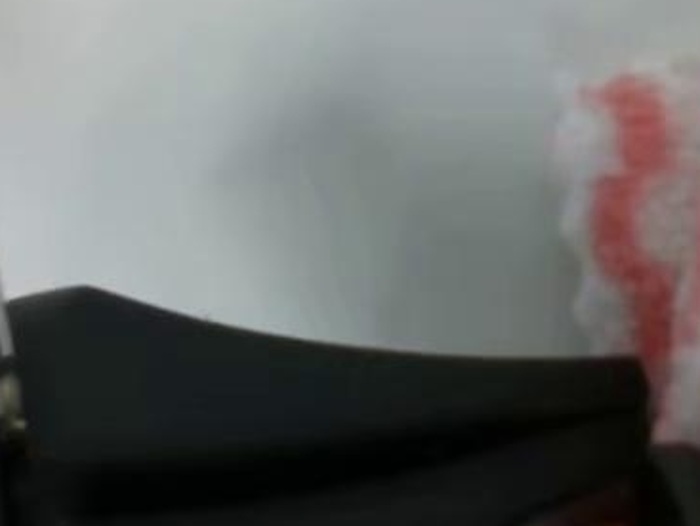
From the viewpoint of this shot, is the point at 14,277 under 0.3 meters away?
yes
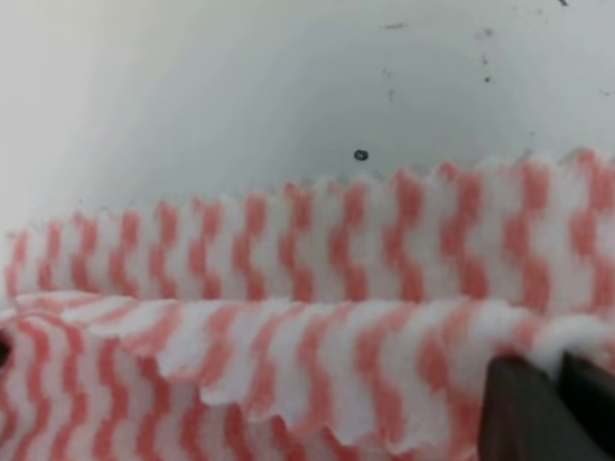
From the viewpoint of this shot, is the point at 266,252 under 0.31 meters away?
yes
